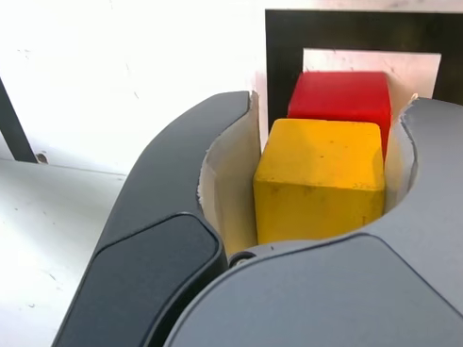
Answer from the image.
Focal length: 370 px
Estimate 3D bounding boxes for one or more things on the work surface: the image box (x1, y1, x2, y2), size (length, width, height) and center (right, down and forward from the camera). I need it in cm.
1. red block: [288, 72, 391, 158]; [3.8, 1.3, 4.5]; [4.6, -3.3, 15.3] cm

